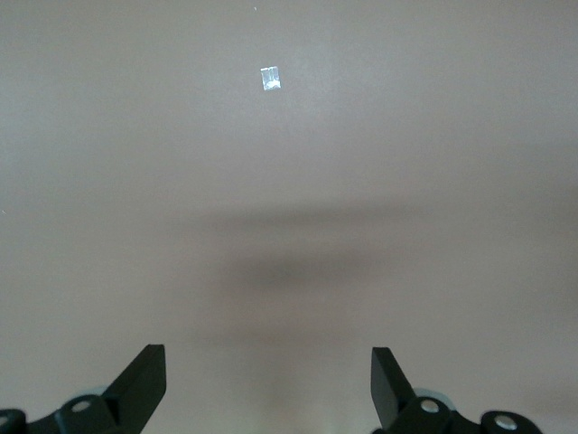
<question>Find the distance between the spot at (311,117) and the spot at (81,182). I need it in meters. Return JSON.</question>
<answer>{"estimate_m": 0.371}</answer>
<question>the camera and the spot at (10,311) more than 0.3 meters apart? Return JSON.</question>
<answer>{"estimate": true}</answer>
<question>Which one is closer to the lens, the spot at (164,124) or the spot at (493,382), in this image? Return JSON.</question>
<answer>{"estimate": "spot at (164,124)"}</answer>
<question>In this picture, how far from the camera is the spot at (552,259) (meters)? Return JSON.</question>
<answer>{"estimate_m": 0.555}</answer>
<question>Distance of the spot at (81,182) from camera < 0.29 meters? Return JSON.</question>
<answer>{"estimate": false}</answer>
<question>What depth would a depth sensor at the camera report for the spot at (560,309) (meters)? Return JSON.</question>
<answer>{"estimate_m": 0.576}</answer>
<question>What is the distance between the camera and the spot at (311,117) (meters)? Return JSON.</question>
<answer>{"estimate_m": 0.511}</answer>
